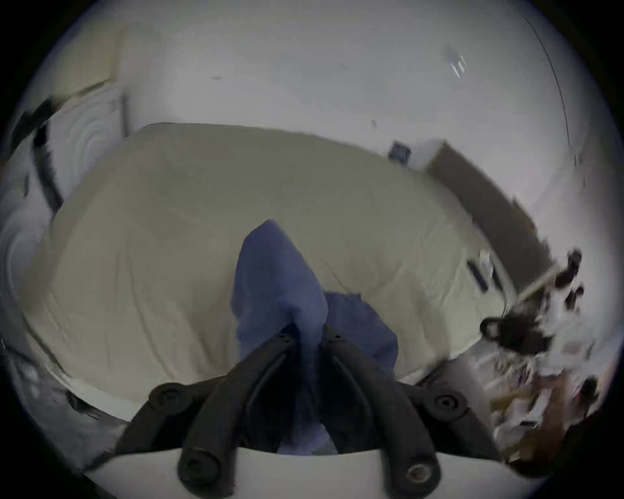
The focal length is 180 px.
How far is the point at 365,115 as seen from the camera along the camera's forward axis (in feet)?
3.027

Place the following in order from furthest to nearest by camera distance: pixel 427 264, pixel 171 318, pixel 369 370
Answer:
pixel 427 264
pixel 171 318
pixel 369 370

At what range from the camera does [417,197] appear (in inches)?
30.21

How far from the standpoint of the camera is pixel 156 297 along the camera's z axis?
0.762ft

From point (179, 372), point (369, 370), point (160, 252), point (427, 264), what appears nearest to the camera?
point (369, 370)

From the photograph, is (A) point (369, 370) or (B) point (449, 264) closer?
(A) point (369, 370)

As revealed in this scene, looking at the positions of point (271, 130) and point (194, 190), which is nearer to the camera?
point (194, 190)

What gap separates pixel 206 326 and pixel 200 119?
1125 mm

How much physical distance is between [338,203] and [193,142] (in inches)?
25.88

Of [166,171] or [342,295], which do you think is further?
[166,171]

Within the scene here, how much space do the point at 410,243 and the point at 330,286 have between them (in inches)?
12.87

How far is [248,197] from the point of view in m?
0.437

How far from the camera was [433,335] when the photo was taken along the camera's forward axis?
0.337 meters

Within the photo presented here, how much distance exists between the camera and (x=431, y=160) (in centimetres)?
114.0

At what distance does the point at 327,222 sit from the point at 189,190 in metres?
0.372

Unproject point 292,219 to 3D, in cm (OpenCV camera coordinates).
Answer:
(-4.6, -7.4, 43.1)

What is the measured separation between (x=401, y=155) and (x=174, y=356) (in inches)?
62.37

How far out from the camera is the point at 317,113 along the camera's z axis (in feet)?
2.904

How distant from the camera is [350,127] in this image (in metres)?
0.977

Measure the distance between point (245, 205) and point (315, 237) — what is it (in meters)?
0.185

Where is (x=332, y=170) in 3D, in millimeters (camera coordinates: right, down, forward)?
(80, -310, 670)

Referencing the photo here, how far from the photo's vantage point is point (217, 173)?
1.537 ft

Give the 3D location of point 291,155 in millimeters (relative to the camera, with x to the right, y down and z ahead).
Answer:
(-83, -377, 669)
